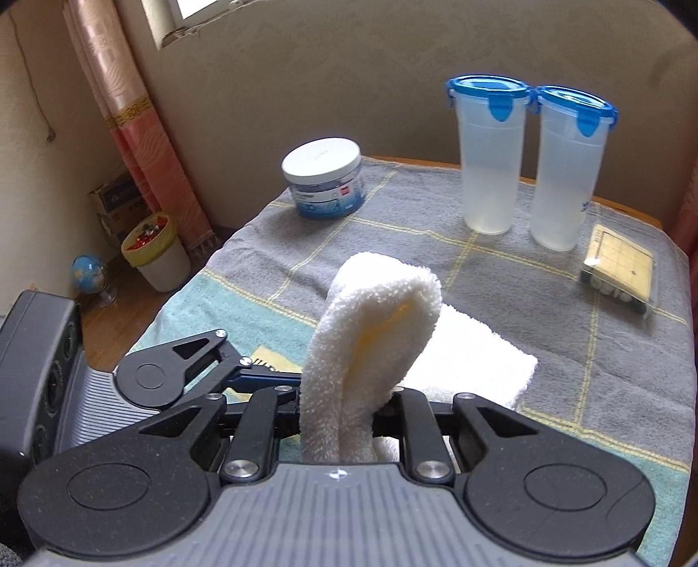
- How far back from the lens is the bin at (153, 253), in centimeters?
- The bin at (153, 253) sits about 114 centimeters away.
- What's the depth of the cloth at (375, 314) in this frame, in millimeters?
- I'd say 85 millimeters.
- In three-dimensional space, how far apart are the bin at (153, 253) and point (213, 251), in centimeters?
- roughly 32 centimeters
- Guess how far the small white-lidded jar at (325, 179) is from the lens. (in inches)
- Looks like 14 inches.
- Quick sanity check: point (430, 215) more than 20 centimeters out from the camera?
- yep
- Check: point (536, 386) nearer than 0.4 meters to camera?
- yep
